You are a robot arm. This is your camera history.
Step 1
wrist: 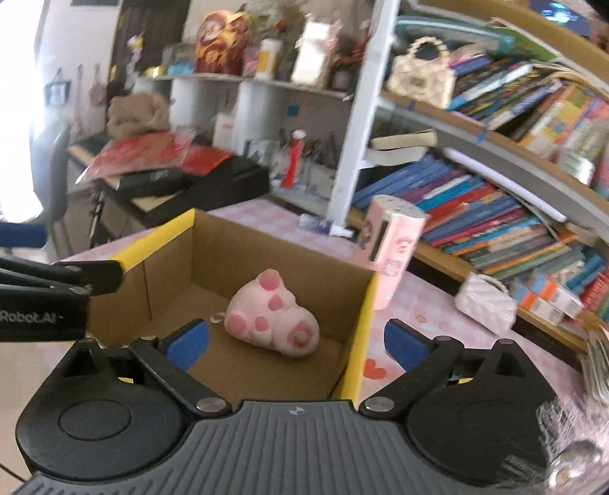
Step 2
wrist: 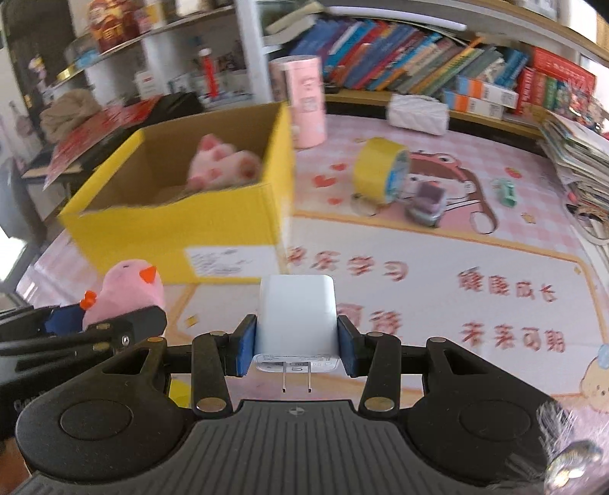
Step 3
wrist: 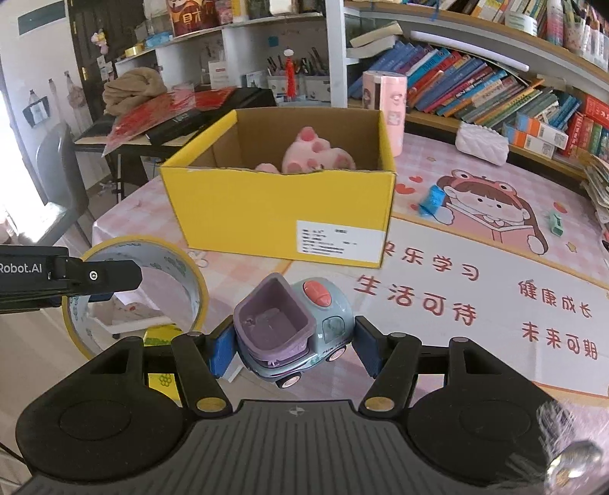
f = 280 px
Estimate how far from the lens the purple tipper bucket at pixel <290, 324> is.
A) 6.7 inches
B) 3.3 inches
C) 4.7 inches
C
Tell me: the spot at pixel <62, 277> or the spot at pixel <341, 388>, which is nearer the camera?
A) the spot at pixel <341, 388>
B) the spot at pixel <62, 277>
B
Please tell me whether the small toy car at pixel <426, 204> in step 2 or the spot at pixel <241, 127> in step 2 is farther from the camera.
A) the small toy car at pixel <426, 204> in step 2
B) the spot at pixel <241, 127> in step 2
B
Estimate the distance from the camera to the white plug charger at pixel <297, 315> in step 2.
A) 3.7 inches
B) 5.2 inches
B
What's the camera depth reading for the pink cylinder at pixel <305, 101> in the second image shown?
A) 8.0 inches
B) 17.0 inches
B
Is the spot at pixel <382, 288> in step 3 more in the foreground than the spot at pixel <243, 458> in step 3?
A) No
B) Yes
A
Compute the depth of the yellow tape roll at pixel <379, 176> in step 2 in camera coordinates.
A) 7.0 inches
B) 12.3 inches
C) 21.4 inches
B
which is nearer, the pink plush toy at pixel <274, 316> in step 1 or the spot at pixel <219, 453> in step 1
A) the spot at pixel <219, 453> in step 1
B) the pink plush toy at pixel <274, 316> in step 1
A
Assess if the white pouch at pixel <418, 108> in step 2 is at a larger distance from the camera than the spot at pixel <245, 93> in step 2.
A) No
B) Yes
A
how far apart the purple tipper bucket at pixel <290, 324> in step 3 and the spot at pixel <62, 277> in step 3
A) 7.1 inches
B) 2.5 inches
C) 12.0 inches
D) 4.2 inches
D
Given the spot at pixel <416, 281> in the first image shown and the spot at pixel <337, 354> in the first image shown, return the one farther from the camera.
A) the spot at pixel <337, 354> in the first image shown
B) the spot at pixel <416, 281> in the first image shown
B
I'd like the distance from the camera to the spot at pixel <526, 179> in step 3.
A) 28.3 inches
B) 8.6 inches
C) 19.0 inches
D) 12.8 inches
C
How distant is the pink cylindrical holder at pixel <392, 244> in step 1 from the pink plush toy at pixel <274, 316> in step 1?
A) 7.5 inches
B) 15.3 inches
A
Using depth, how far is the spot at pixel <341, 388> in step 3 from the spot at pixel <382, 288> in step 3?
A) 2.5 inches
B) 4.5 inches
B
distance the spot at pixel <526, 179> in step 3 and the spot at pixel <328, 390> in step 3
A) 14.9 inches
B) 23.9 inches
B
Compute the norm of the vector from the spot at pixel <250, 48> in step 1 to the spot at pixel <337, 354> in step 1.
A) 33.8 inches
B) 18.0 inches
A
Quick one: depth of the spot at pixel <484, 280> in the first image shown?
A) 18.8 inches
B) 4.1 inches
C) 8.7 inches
A
